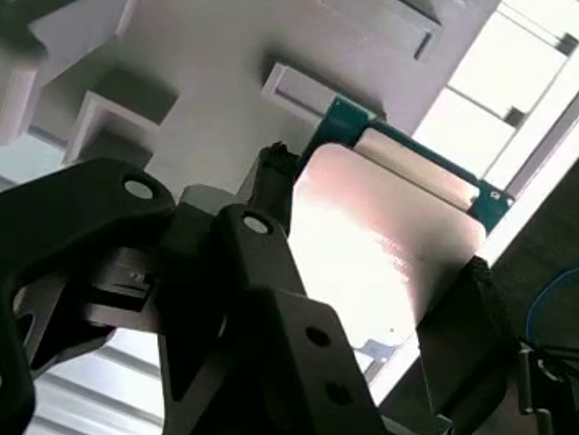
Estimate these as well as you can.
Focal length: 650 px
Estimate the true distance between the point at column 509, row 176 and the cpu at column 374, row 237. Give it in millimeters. Between the point at column 509, row 176 and the cpu at column 374, row 237, the distance is 204 mm.
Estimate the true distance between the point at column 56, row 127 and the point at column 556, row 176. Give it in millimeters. Between the point at column 56, row 127 and the point at column 556, row 176, the distance is 249 mm.
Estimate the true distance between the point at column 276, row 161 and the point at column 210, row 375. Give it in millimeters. Between the point at column 276, row 161 and the point at column 210, row 375, the distance is 67 mm.
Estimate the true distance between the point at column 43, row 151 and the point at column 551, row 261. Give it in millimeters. Between the point at column 43, row 151 and the point at column 551, row 261, the distance is 1150 mm.
